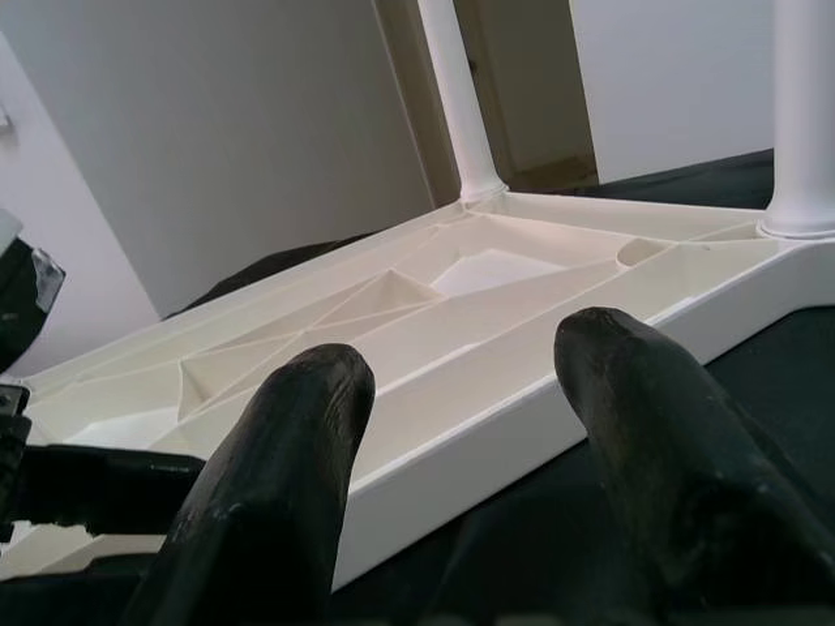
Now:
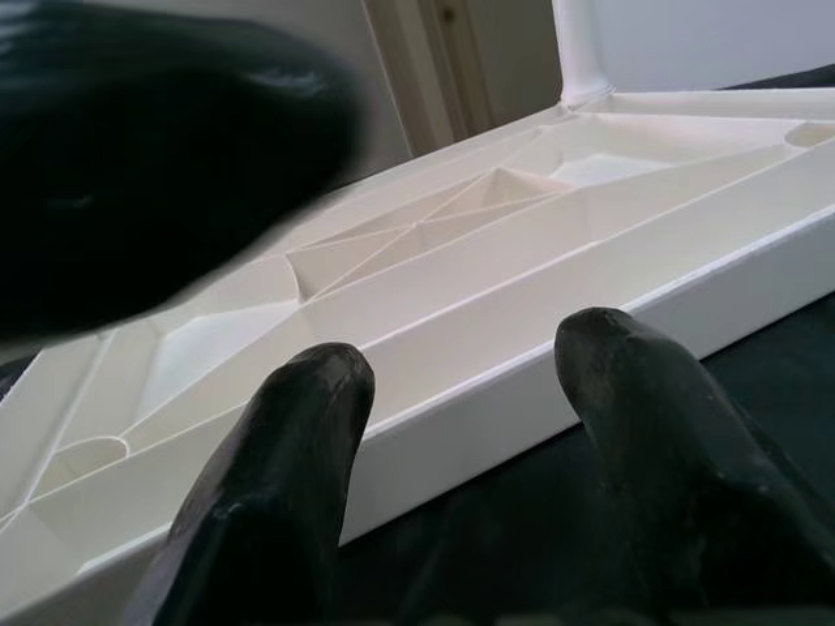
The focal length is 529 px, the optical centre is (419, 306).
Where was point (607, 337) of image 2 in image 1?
on the gripper
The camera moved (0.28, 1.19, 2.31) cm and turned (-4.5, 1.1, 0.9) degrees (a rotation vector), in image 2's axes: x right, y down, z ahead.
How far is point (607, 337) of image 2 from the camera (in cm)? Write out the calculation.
Same point in image 1: it moves with the camera, so can't triangulate
Depth by eye ≈ 8.2 cm
